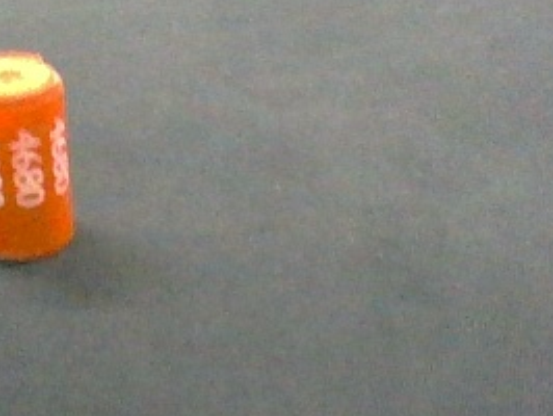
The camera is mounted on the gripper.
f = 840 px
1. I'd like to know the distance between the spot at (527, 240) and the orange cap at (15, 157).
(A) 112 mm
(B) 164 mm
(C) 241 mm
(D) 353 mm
(C)
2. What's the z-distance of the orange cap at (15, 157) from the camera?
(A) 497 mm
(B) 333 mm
(B)
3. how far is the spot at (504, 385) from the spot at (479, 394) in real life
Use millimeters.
11 mm
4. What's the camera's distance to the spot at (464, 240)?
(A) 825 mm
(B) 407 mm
(B)
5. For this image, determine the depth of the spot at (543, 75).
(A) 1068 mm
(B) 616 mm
(B)
